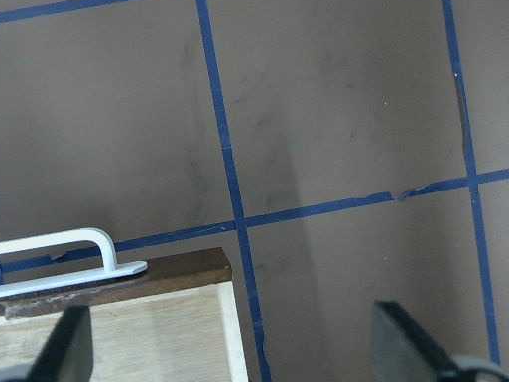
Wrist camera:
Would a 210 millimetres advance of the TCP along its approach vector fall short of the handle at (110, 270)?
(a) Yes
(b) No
b

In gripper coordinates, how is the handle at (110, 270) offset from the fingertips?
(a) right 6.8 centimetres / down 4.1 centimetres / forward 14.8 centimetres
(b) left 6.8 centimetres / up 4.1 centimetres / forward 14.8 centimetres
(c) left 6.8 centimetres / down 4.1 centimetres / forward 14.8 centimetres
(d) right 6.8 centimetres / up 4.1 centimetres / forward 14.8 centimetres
c

